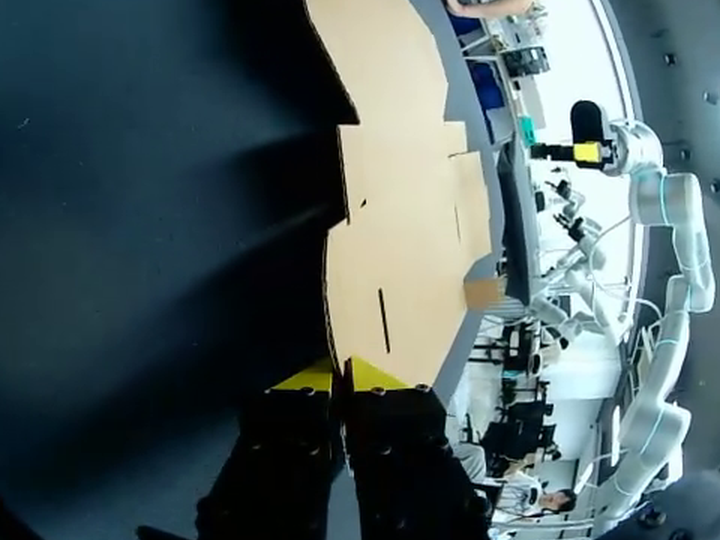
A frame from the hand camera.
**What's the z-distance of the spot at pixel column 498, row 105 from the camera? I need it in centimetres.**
about 351.8 cm

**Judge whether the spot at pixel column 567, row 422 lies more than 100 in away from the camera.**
yes

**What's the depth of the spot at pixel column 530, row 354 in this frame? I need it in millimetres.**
about 1863 mm

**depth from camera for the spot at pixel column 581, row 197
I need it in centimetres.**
about 183.2 cm

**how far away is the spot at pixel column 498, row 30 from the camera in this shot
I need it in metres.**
about 2.944 m

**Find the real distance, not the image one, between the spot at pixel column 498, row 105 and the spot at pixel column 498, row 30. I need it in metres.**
about 1.067 m

